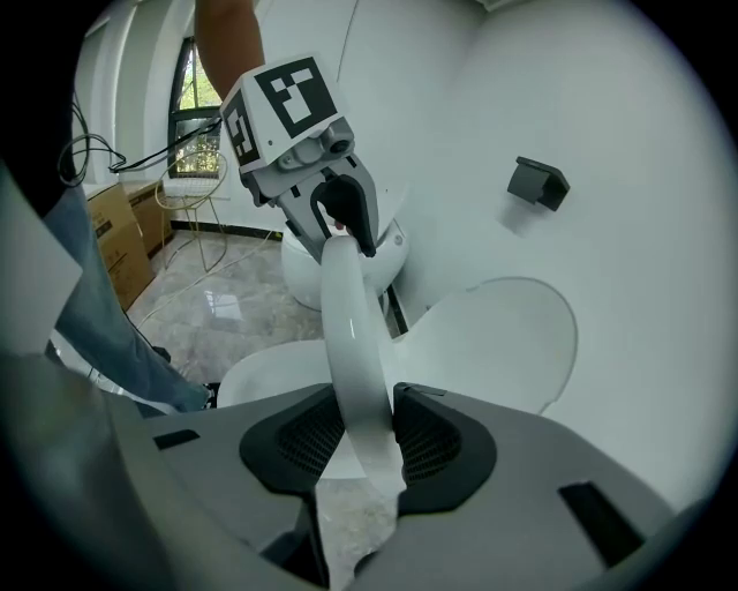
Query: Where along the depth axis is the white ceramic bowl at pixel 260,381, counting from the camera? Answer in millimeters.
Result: Roughly 371 millimetres from the viewpoint.
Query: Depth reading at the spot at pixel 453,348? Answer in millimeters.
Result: Its depth is about 376 millimetres.
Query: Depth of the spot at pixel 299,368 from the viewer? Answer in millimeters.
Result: 447 millimetres from the camera.
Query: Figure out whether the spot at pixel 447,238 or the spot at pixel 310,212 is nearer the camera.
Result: The spot at pixel 310,212 is closer to the camera.
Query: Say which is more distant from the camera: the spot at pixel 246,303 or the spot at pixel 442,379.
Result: The spot at pixel 246,303 is further.
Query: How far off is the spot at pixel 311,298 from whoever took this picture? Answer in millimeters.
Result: 962 millimetres or so.
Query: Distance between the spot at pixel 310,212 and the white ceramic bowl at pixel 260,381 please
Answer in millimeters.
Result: Roughly 433 millimetres in a straight line.
